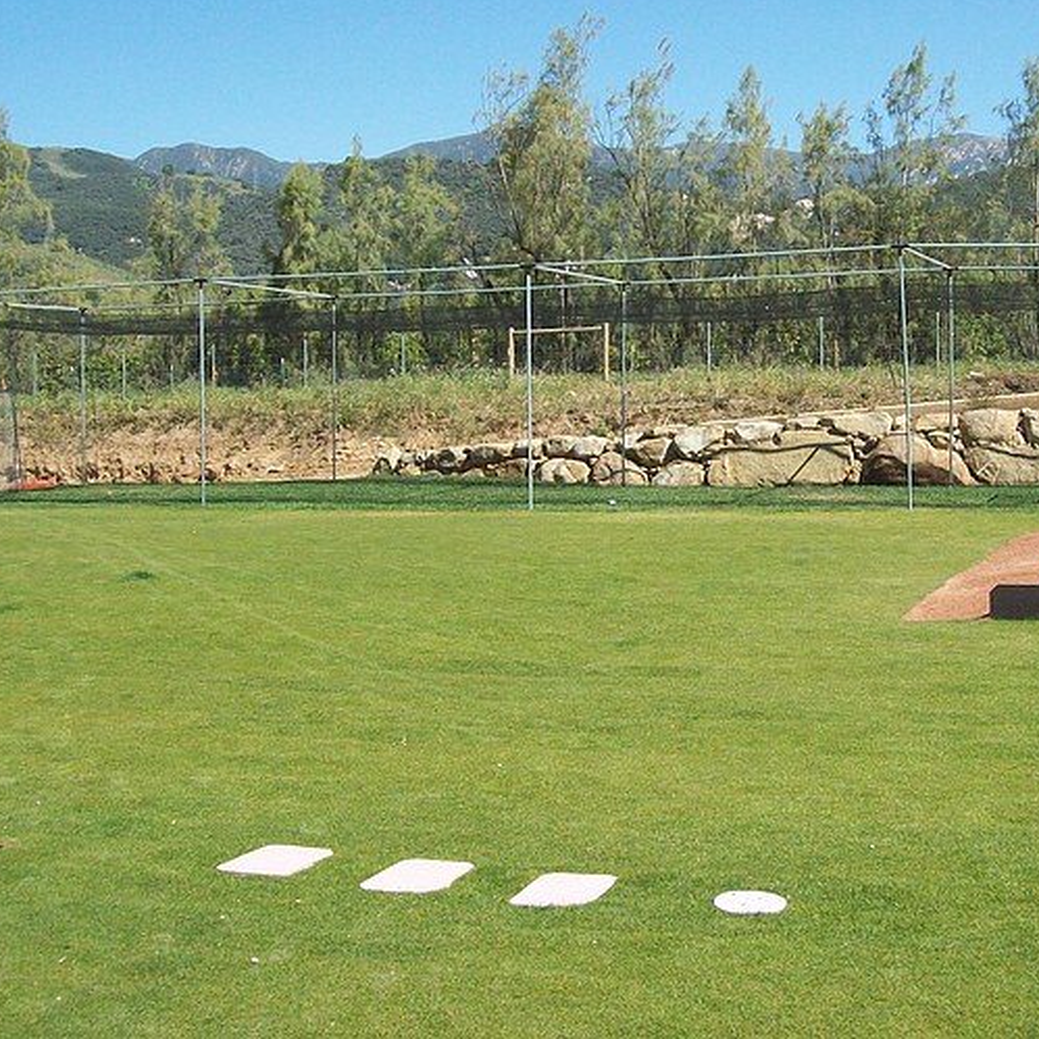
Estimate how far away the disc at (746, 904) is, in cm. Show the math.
Edge pixels: (713, 902), (787, 902)
True span ≈ 23.1 cm
Span in the image = 787 - 713 = 74 px
Focal length ≈ 1730 px
Depth = focal length * true span / span in the image = 1730 * 23.1 / 74 = 540.0 cm
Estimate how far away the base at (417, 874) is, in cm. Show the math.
Edge pixels: (360, 886), (473, 865)
True span ≈ 38.7 cm
Span in the image = sqrt((473 - 360)^2 + (886 - 865)^2) = 115 px
Depth = focal length * true span / span in the image = 1730 * 38.7 / 115 = 582.2 cm
